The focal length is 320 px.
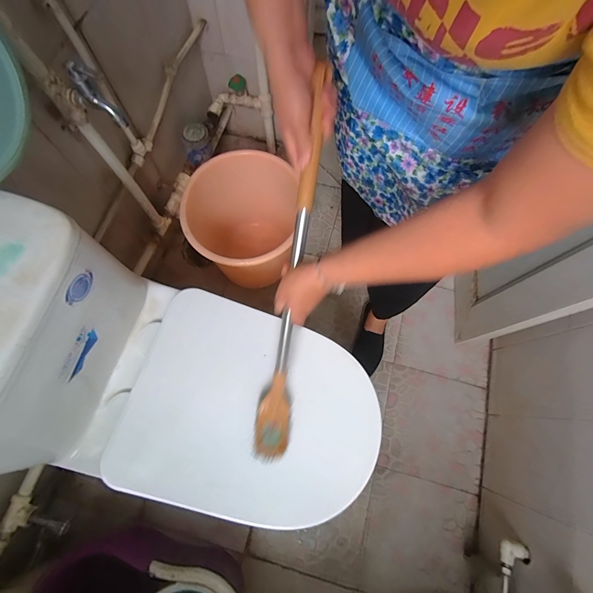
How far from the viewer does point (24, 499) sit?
0.694 metres

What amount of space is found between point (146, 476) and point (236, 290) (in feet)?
2.047

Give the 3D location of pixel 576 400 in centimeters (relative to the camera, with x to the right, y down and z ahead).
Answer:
(60.8, 22.5, 69.2)

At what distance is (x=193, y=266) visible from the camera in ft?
3.700

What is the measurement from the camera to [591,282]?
55.7 cm

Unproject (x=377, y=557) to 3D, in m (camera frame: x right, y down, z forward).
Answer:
(0.211, 0.682, 0.834)

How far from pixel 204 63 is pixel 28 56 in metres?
0.662

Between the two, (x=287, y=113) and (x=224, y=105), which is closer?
(x=287, y=113)

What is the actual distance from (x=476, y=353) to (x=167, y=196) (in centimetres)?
110.8

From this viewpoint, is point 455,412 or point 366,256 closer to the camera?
point 366,256

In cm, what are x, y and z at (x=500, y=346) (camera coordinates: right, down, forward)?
(62.8, 15.5, 98.4)

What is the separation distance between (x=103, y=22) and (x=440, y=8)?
76.4 centimetres

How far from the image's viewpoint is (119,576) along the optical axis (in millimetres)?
788

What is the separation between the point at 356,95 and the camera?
0.416 meters

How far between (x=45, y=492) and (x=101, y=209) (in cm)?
73.2

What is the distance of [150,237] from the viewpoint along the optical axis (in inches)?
34.94

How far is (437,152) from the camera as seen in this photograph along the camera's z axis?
44.1cm

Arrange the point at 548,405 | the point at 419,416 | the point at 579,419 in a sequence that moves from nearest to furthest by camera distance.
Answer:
the point at 579,419
the point at 548,405
the point at 419,416

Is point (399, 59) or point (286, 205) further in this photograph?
point (286, 205)

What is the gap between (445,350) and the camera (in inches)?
39.94

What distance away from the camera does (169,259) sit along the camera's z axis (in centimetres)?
111.0

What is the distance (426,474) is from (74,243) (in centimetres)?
100.7

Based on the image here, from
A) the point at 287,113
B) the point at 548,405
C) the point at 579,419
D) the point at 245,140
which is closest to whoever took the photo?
the point at 287,113
